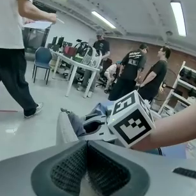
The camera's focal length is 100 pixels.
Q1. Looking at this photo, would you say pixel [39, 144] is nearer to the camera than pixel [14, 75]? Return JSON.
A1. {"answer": false}

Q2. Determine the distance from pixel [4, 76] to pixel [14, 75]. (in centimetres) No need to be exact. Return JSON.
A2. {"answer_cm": 9}

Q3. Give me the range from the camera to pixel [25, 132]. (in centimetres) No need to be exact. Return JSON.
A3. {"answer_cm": 87}

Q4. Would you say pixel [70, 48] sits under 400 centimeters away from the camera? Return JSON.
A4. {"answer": true}

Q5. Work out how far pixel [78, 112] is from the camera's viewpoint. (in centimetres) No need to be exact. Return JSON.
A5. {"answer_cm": 170}

